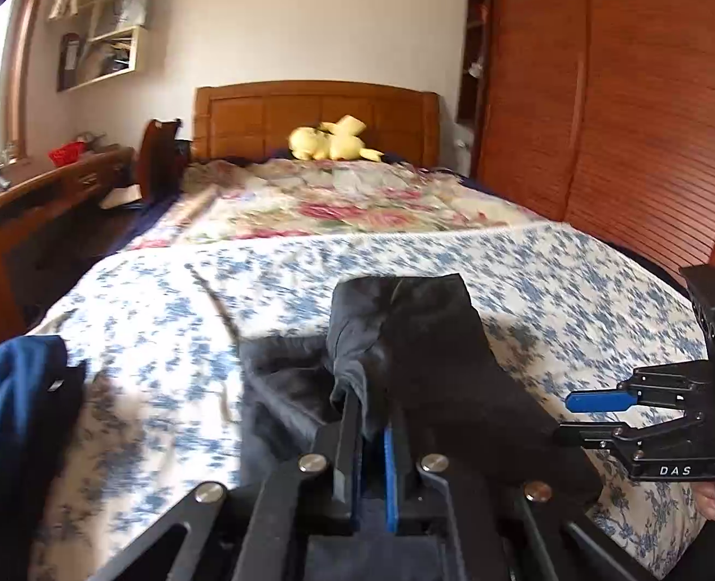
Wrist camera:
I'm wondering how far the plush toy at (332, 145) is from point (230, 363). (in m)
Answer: 1.50
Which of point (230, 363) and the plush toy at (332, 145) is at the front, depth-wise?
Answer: point (230, 363)
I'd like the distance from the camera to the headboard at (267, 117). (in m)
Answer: 1.66
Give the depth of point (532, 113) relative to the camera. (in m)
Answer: 1.22
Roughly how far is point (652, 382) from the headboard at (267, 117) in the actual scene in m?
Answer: 1.96
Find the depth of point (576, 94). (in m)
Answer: 0.92
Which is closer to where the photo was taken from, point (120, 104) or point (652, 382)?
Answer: point (652, 382)
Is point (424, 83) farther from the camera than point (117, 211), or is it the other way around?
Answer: point (424, 83)
